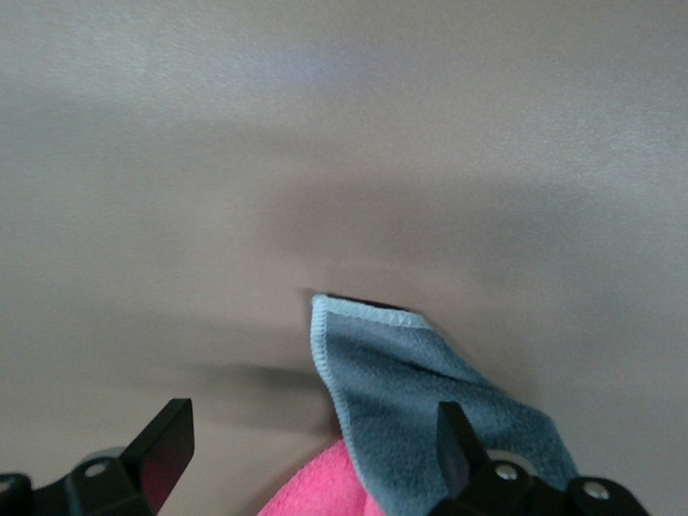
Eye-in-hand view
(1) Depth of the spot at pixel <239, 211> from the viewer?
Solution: 161 millimetres
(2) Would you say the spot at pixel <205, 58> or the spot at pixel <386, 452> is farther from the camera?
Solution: The spot at pixel <386, 452>
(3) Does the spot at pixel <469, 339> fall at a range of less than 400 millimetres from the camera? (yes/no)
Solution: Yes
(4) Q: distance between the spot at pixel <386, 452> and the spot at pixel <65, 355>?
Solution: 142 millimetres
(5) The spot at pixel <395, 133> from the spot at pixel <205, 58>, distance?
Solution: 73 millimetres
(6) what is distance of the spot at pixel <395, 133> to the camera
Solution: 154 millimetres
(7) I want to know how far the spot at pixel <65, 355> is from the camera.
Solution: 176 millimetres
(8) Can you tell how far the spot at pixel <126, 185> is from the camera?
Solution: 158 millimetres
